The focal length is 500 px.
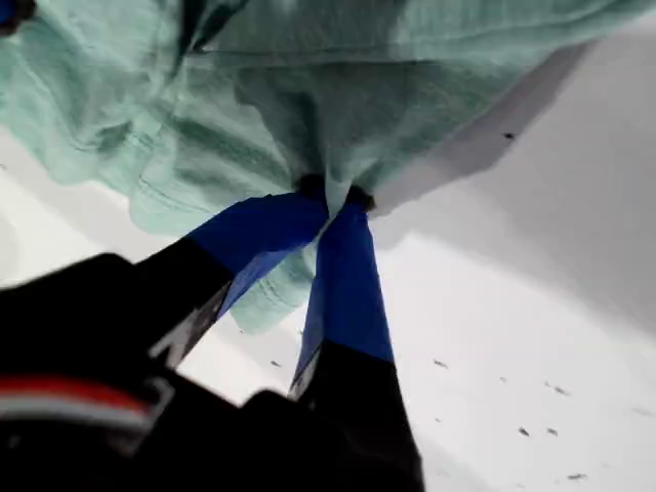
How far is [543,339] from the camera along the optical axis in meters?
0.16
